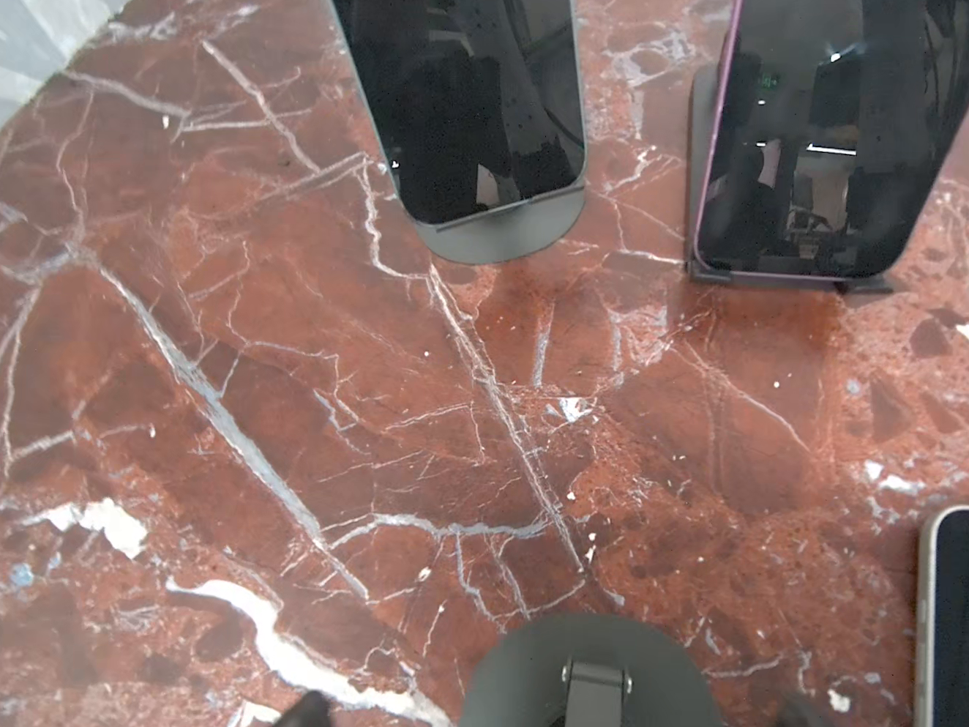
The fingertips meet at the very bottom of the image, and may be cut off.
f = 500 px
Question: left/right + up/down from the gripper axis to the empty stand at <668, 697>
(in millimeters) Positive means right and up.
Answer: 37, -42

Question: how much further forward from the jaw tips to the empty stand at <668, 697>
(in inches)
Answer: 1.4

